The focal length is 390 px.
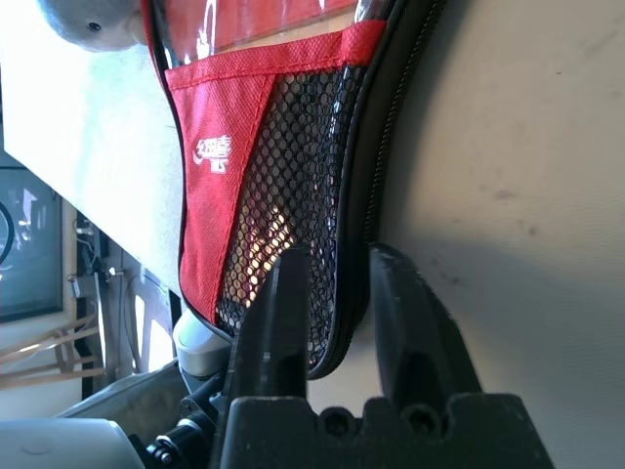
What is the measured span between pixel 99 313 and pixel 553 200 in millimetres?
1669

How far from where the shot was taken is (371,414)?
0.06m

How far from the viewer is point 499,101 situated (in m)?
0.13

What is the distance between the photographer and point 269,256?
0.16 m

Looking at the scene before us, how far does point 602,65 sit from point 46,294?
2007mm

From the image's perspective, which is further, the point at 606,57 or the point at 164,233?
the point at 164,233

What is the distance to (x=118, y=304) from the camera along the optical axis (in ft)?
4.99

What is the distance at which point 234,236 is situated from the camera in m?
0.17

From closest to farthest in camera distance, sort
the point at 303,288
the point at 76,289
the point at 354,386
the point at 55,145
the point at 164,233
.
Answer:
the point at 303,288 → the point at 354,386 → the point at 164,233 → the point at 55,145 → the point at 76,289

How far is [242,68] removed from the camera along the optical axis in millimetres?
158

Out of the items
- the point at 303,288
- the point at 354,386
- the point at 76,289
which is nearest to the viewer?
the point at 303,288

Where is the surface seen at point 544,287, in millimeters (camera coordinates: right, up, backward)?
(77, -17, -123)

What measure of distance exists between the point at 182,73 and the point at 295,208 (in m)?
0.10

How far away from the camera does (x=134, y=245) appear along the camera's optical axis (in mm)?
328

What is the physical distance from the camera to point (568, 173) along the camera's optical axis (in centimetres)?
11.7

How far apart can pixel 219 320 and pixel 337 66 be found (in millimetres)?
127

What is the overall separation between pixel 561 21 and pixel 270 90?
9.7cm

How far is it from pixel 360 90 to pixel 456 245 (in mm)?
67

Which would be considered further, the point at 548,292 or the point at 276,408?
the point at 548,292

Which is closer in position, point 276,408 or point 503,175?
point 276,408

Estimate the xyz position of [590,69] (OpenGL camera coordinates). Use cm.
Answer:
(8.3, 4.8, -11.2)

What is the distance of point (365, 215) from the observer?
13.6 centimetres

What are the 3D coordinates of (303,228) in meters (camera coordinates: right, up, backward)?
(-0.001, 0.002, -0.149)
